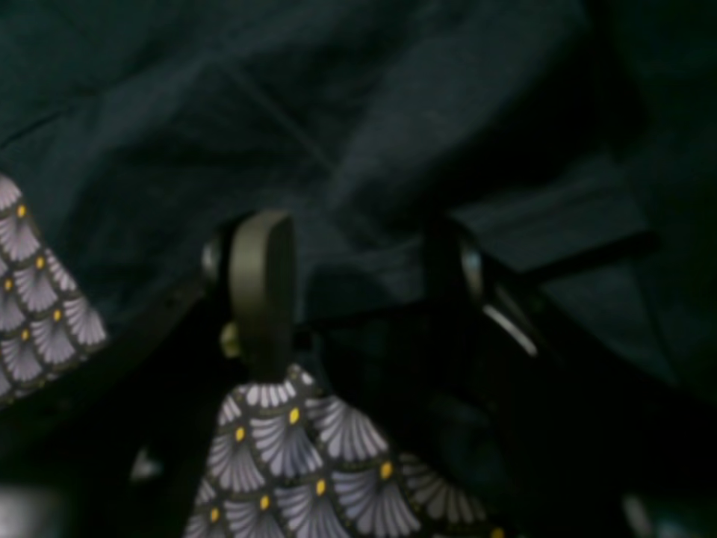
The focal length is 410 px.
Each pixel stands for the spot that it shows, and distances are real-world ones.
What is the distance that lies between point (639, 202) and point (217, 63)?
0.129m

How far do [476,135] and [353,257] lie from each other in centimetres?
5.1

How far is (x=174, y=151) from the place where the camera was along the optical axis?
14.3 cm

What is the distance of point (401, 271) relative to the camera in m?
0.120

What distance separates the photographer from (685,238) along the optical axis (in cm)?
10.2

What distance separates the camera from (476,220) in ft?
0.388

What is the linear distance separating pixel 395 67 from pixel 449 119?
0.080ft

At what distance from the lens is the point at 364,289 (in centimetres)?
12.3

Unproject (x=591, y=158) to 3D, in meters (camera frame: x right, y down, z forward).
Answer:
(0.062, -0.029, 0.109)

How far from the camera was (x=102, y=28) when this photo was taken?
6.48 inches

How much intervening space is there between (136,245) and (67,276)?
0.060 m

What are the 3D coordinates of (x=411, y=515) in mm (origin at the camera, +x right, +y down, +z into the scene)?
(17, 81, 134)

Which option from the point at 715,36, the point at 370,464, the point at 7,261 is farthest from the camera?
the point at 7,261

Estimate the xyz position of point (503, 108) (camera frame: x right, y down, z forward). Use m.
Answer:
(0.038, -0.042, 0.107)

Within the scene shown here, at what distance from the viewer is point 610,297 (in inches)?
4.25

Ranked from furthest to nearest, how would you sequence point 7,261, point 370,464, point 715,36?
1. point 7,261
2. point 370,464
3. point 715,36

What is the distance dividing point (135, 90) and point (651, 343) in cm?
18.6

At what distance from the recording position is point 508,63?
106 mm

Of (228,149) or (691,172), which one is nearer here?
(691,172)

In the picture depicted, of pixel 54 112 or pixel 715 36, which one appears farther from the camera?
pixel 54 112

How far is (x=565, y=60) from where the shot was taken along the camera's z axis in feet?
0.334

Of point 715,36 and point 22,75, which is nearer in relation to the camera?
point 715,36

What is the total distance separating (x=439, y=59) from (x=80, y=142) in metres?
0.141
